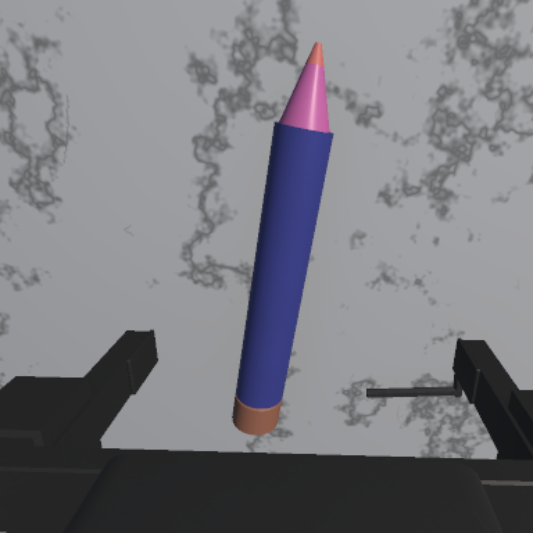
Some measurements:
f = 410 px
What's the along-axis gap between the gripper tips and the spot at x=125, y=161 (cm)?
about 1.7 centimeters

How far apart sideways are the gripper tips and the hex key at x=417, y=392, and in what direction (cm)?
right: 4.1 centimeters

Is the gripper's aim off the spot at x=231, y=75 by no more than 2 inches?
no

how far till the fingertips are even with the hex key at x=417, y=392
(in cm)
about 1.3 centimeters

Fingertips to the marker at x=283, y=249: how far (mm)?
about 35 millimeters

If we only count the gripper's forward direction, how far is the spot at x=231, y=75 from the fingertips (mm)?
about 17 millimeters

